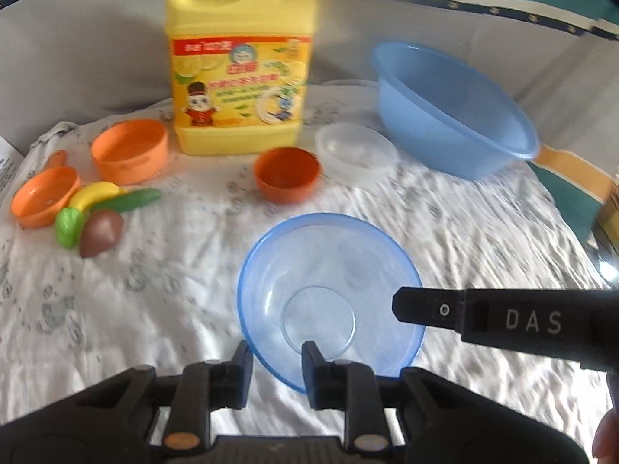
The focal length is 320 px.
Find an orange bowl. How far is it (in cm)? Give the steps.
Pixel: (288, 173)
Edges: (254, 176), (320, 176)
Span in the image = 320 - 254 = 66 px
Physical span ≈ 6.5 cm
Distance from the camera = focal length * physical span / span in the image = 320 * 6.5 / 66 = 31.5 cm
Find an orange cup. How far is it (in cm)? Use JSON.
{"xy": [129, 149], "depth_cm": 34.6}
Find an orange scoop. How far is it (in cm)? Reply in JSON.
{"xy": [45, 194], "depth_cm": 30.4}
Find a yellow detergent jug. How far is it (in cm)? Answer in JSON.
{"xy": [240, 75], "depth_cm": 28.1}
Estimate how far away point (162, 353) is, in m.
0.224
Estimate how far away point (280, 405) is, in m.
0.210
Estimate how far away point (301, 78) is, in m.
0.299
